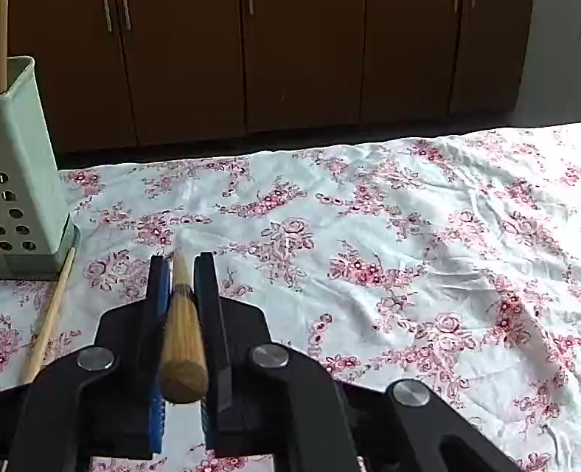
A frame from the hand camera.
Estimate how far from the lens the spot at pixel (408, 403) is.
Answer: 3.0 inches
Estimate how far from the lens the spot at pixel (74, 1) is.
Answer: 43.5 inches
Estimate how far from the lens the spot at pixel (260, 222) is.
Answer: 13.7 inches
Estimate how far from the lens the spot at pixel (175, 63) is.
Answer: 52.0 inches
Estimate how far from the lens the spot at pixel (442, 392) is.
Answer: 9.4 inches
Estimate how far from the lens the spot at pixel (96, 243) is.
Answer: 12.4 inches
